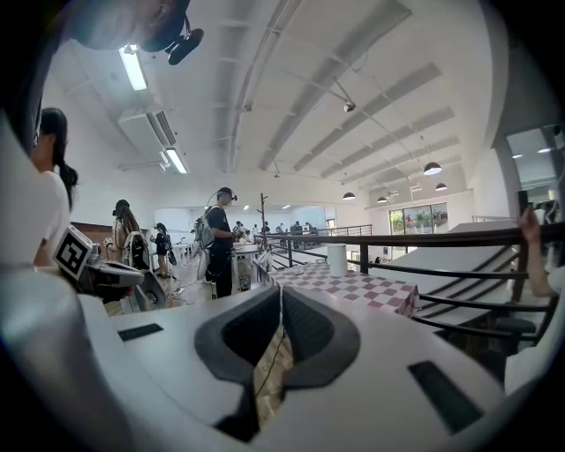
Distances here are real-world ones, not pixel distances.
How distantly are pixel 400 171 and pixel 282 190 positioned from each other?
18.792 feet

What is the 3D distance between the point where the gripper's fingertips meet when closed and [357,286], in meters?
0.85

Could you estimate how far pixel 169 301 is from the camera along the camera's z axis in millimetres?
1749

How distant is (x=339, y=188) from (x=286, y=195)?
3.00m

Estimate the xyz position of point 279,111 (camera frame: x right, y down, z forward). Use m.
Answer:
(-0.089, -2.463, 2.448)

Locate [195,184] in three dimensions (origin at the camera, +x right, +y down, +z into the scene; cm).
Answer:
(-315.1, -135.9, 418.3)

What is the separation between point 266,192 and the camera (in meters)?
5.23

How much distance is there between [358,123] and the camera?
107.26 inches

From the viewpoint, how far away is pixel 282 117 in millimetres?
2654

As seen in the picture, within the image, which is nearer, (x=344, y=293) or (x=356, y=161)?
(x=344, y=293)

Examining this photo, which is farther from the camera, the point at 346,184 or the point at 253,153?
the point at 346,184

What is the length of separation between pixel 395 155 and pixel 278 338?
652.9 cm

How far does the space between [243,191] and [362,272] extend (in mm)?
4734

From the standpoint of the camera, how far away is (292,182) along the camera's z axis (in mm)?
5647

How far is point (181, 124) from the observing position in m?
2.05

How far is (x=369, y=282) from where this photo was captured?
29.07 inches

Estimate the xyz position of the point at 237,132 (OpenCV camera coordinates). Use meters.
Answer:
(-1.042, -2.022, 2.573)

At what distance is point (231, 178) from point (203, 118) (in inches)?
103.55

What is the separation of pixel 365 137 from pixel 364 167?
206.1 cm

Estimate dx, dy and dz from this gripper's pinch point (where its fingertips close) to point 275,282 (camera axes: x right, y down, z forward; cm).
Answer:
(-5.3, 42.5, 89.7)

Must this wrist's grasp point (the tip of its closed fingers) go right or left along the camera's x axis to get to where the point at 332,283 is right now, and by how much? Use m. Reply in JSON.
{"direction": "right", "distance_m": 0.339}

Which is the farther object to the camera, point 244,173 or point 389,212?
point 389,212

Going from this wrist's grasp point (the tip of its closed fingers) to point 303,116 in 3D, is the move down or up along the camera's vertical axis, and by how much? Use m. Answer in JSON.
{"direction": "up", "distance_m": 2.417}

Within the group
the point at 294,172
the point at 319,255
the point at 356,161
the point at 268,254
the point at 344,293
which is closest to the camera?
the point at 344,293

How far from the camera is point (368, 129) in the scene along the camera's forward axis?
9.889ft

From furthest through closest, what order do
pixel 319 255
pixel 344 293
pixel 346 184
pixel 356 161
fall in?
pixel 346 184 → pixel 356 161 → pixel 319 255 → pixel 344 293

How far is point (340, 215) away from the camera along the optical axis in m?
6.30
